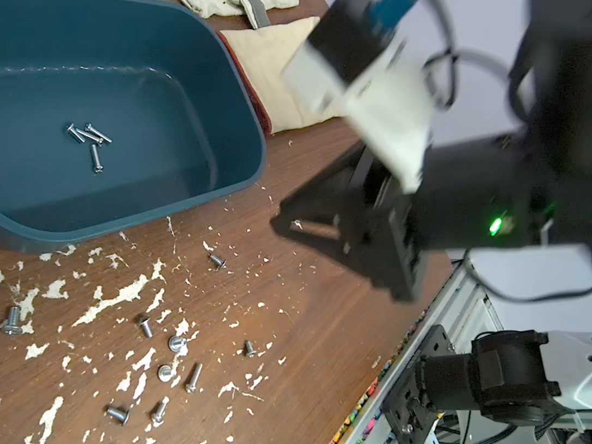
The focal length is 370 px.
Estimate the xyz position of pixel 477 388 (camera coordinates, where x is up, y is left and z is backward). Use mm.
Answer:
(-174, -192, -445)

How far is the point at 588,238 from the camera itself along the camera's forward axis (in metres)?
0.177

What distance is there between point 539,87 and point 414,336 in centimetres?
46.8

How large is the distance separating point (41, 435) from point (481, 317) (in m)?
0.719

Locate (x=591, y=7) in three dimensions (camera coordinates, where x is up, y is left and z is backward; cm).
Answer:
(5.0, -7.3, -11.9)

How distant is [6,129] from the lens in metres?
0.235

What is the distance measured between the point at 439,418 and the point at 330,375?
205 mm

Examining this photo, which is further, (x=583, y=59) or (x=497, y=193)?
(x=497, y=193)

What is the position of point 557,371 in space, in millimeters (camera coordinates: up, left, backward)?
(-132, -234, -391)

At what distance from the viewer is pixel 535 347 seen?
417mm

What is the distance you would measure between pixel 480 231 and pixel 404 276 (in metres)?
0.039

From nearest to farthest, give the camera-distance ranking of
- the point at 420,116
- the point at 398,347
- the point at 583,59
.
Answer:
1. the point at 583,59
2. the point at 420,116
3. the point at 398,347

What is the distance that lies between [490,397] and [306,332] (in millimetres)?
196

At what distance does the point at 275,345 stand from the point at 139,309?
14.6cm

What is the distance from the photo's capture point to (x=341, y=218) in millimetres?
206

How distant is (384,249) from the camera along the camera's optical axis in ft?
0.662

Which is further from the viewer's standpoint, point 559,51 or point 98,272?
point 98,272

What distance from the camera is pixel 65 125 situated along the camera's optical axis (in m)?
0.270

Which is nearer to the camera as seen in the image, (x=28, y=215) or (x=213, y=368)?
(x=28, y=215)

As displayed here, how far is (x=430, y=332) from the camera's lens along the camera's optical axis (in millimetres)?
578

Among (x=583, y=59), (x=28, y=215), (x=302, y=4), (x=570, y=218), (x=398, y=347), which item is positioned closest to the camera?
(x=583, y=59)

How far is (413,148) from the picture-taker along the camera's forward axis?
0.196m

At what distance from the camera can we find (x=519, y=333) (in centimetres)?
43.2
